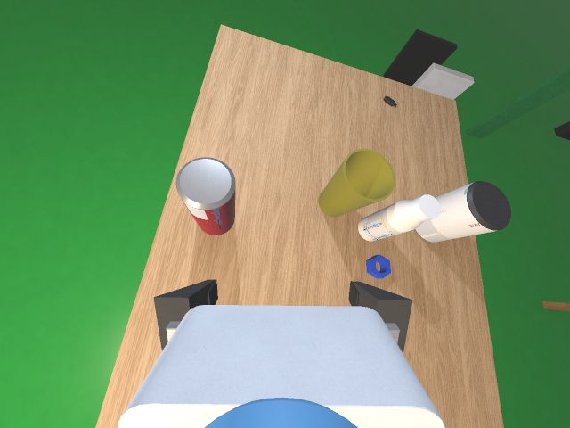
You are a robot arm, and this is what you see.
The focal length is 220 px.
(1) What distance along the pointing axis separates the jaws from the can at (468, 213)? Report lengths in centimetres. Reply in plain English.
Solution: The along-axis distance from the fingertips to the can at (468, 213) works out to 14.9 centimetres.
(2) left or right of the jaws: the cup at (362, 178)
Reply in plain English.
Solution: With respect to the fingers, the cup at (362, 178) is located on the right.
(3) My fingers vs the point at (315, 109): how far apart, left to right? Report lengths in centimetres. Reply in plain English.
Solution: The off-center distance of the point at (315, 109) from the gripper centerline is 6.1 centimetres right.
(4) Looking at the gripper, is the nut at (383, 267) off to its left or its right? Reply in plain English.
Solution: To center on the nut at (383, 267), the arm must translate right.
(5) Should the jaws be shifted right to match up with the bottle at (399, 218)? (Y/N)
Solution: Y
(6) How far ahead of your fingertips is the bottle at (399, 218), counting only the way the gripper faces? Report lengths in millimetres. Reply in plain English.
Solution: The forward offset of the bottle at (399, 218) from the gripper's fingertips along the gripper's pointing direction is 129 millimetres.
